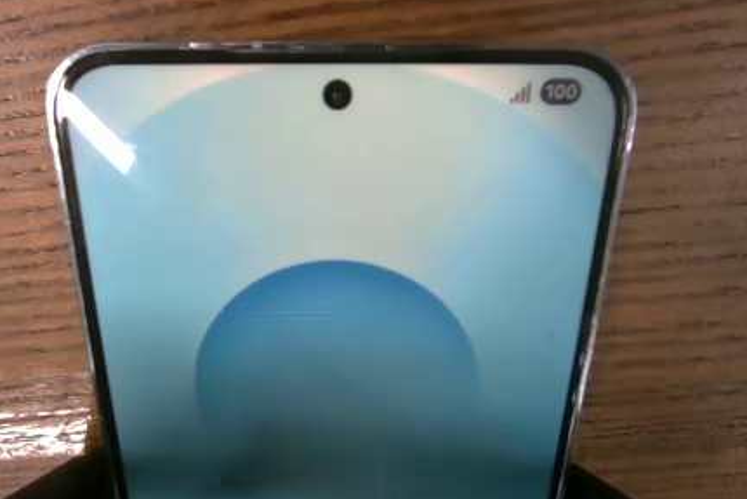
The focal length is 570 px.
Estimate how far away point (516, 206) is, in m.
0.070
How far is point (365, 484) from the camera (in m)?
0.085
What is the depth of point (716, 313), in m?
0.086
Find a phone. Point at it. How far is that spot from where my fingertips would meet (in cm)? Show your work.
Where the fingertips would meet: at (327, 489), depth ≈ 9.5 cm
Phone: at (341, 200), depth ≈ 7.0 cm
Ahead = object depth - fingertip depth = 7.0 - 9.5 = -2.5 cm
Right of the fingertips ≈ 0.2 cm
Down from the fingertips ≈ -4.5 cm
Distance = √(ahead² + right² + down²) = √((-2.5)² + 0.2² + (-4.5)²) = 5.2 cm
